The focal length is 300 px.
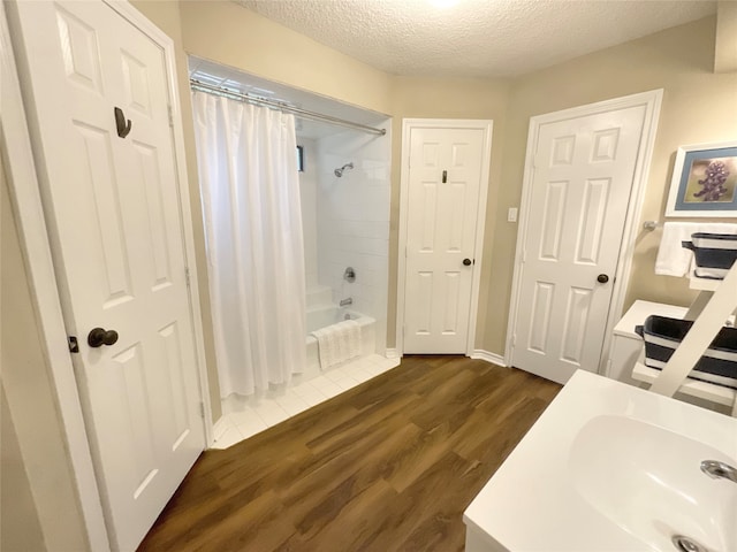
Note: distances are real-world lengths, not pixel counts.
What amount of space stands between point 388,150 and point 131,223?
1.89 meters

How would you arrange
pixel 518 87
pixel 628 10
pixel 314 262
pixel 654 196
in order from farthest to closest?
pixel 314 262
pixel 518 87
pixel 654 196
pixel 628 10

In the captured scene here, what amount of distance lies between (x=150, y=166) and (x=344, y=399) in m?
1.82

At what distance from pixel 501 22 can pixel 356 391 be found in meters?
2.53

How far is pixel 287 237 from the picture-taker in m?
2.05

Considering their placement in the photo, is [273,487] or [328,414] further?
[328,414]

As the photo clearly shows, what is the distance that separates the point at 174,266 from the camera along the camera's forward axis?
139 centimetres

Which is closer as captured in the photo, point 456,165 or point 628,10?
point 628,10

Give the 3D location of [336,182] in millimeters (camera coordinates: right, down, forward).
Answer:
(-321, -952, 3006)

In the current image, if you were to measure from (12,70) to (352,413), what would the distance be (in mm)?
2103

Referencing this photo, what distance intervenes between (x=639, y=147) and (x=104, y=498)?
316cm

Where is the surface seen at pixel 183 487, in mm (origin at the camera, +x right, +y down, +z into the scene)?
(-918, 1049, 1472)

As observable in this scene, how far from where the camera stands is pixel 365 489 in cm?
147

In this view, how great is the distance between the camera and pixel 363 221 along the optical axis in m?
2.78

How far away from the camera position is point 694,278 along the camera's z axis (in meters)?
1.03

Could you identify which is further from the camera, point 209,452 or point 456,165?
point 456,165

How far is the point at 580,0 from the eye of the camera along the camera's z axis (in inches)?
58.1

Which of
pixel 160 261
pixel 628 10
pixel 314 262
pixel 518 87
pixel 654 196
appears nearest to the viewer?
pixel 160 261

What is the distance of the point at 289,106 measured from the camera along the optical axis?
195cm

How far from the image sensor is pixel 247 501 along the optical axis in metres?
1.40

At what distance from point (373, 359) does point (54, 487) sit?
2.13 meters

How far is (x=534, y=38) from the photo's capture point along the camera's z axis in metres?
1.80

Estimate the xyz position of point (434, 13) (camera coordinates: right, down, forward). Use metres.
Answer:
(0.35, -1.41, 1.59)
